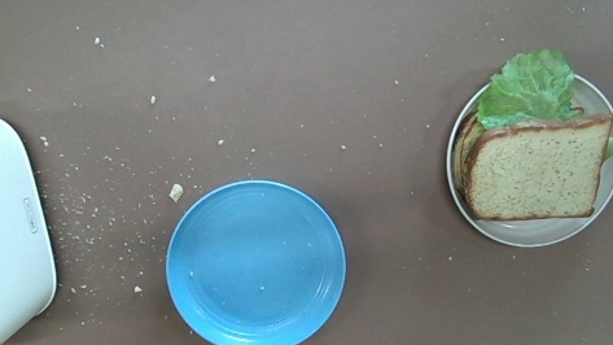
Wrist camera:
Q: If you set the blue plate at <255, 265> next to the green lettuce leaf at <533, 86> on a table, which would be smaller?
A: the green lettuce leaf
Q: Using the beige plate at <541, 232> as the anchor, say whether the blue plate at <255, 265> is right or left of it in the image.
A: left
Q: For a robot that picked up the blue plate at <255, 265>, which way would it carry it to reach the bread at <526, 170>, left or right in the frame?
A: right
Q: if the fingers only open to 12 cm, is the bread at <526, 170> too wide for them? (yes/no)
A: yes
Q: What 3D move in camera directions (left/right, up/down, forward/back) takes the blue plate at <255, 265> to the position of the green lettuce leaf at <533, 86>?
A: 29.2 cm to the right, then 19.5 cm up, then 4.7 cm back
Q: is the beige plate at <541, 232> down or up from the bread at <526, 170> in the frame
A: down
